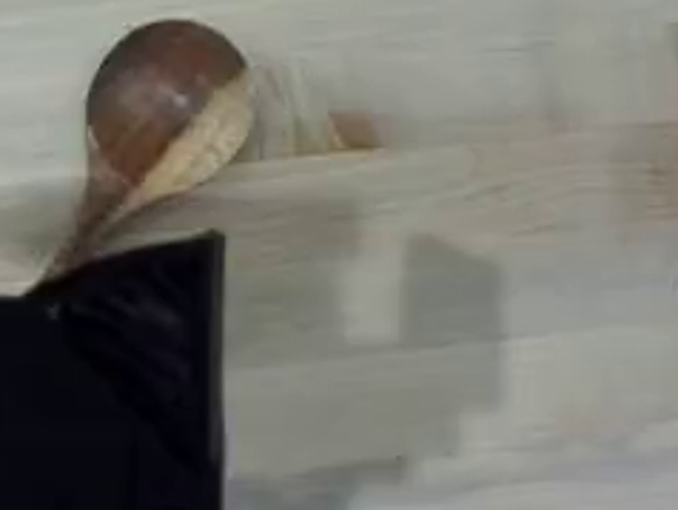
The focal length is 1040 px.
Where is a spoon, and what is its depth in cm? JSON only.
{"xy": [169, 115], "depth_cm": 44.6}
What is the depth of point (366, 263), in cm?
46.8
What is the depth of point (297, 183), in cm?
46.9
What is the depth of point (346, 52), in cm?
47.7
